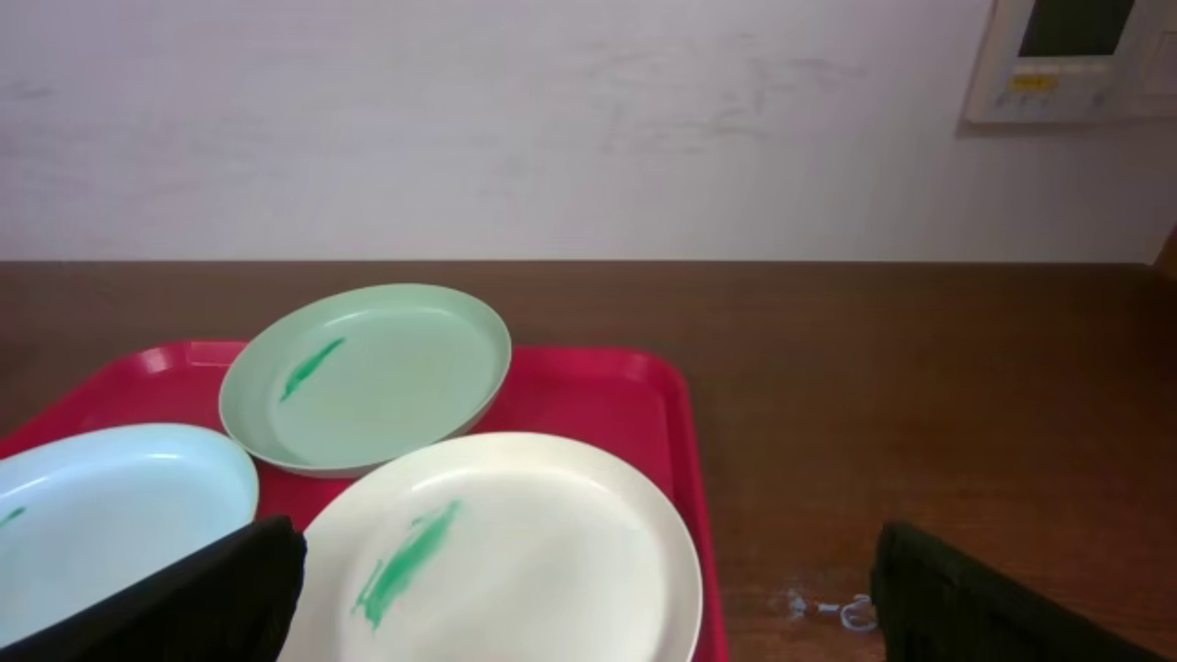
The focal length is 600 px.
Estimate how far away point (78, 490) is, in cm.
33.5
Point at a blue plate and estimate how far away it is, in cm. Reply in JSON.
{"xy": [111, 515], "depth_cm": 32.0}
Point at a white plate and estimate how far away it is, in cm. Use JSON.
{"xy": [506, 550], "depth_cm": 29.9}
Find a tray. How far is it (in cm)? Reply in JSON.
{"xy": [626, 398], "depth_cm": 41.4}
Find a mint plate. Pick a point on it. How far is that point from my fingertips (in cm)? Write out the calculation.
Where the fingertips would meet: pixel (581, 547), depth ≈ 9.5 cm
Mint plate: pixel (368, 376), depth ≈ 43.4 cm
Ahead = object depth - fingertip depth = 43.4 - 9.5 = 33.9 cm
Right of the fingertips ≈ -15.6 cm
Down from the fingertips ≈ 0.0 cm
Distance = √(ahead² + right² + down²) = √(33.9² + (-15.6)² + 0.0²) = 37.3 cm
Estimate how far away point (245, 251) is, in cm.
63.2
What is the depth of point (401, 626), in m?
0.264
